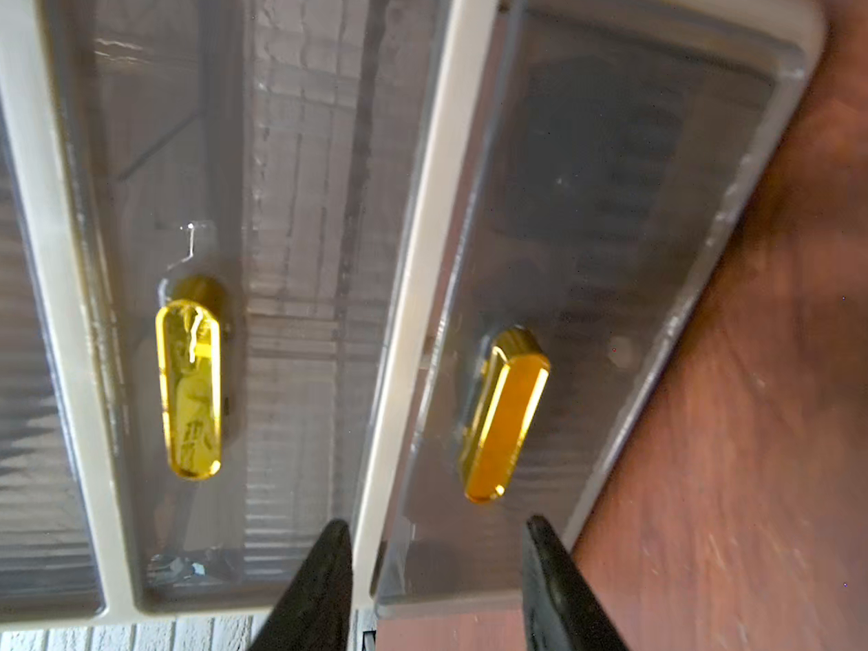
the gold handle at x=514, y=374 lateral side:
right
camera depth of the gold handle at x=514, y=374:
11.3 cm
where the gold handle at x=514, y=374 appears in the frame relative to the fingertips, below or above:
above
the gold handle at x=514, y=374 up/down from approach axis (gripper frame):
up 1.9 cm
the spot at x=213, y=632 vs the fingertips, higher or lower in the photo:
lower
